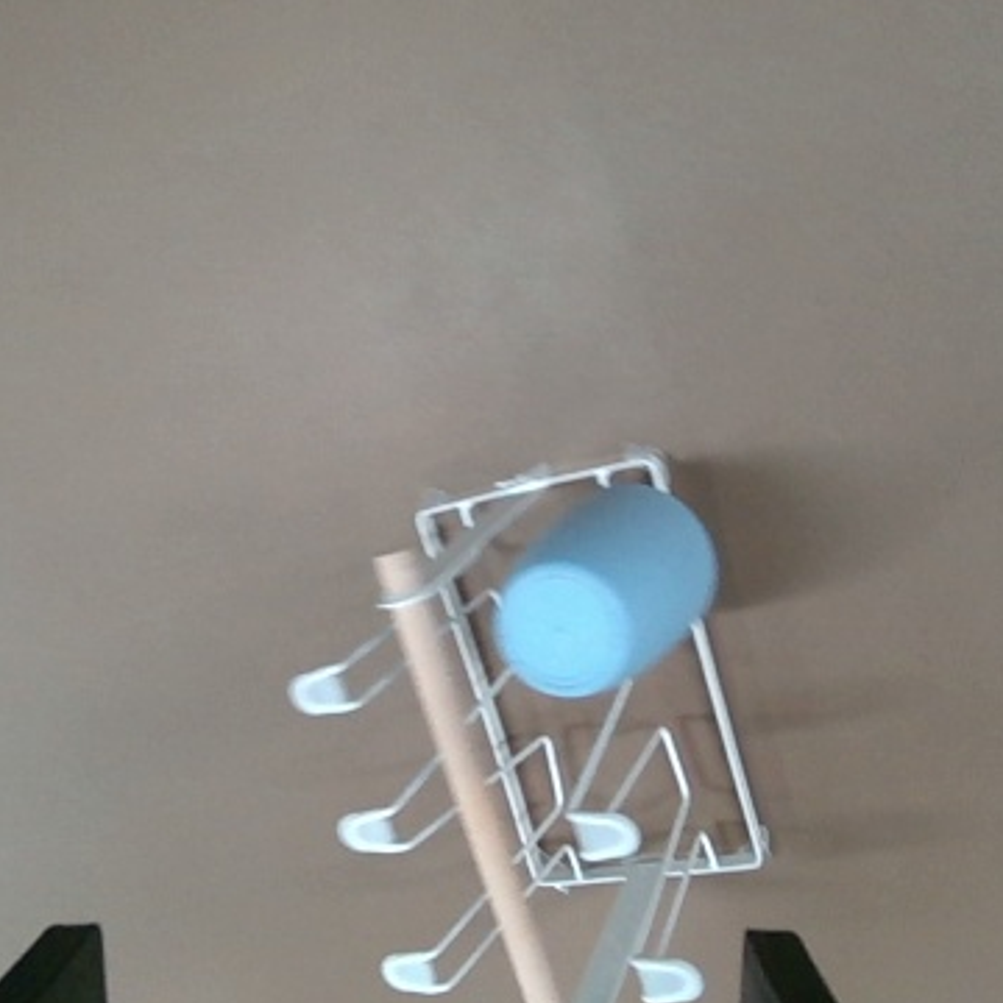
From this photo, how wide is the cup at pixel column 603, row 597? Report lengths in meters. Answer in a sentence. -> Edge to edge, the cup at pixel column 603, row 597 spans 0.066 m.
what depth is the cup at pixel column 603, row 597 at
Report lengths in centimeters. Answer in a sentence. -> In this image, the depth of the cup at pixel column 603, row 597 is roughly 39.2 cm.
